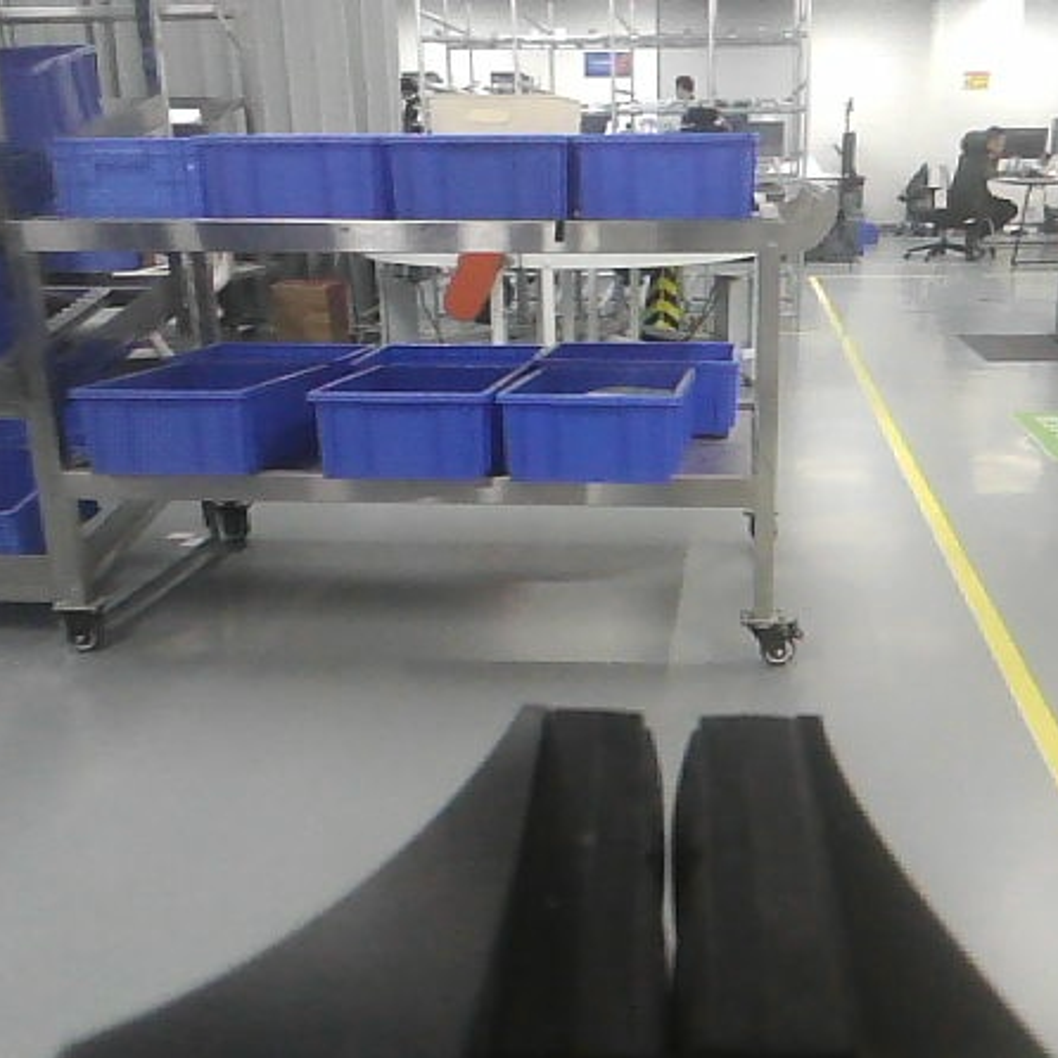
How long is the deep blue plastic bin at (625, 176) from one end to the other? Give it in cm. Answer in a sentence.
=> The physical length of the deep blue plastic bin at (625, 176) comes to roughly 33 cm.
